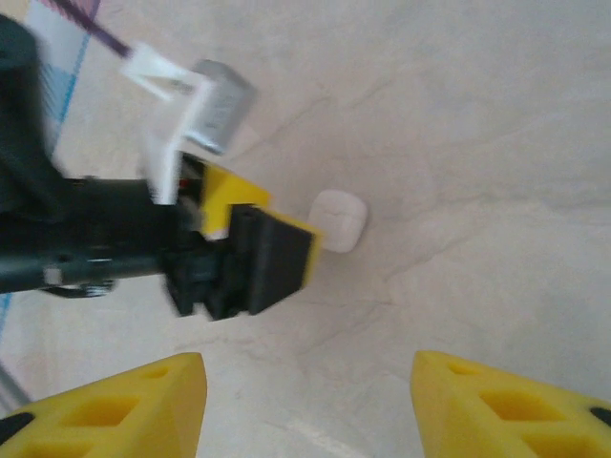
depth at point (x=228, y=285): 19.6 centimeters
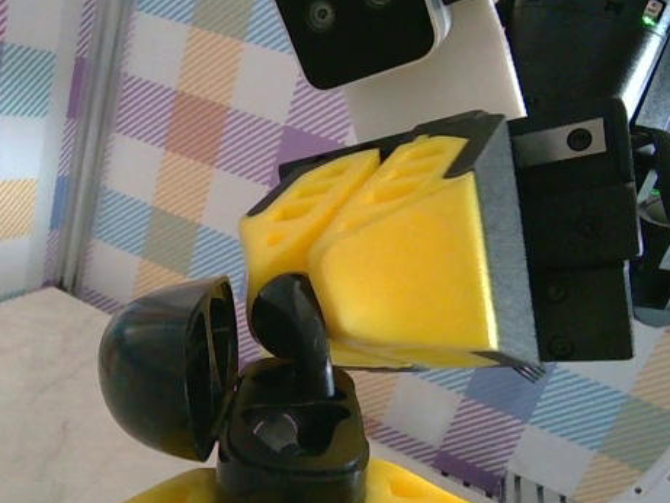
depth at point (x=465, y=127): 13.8 centimeters
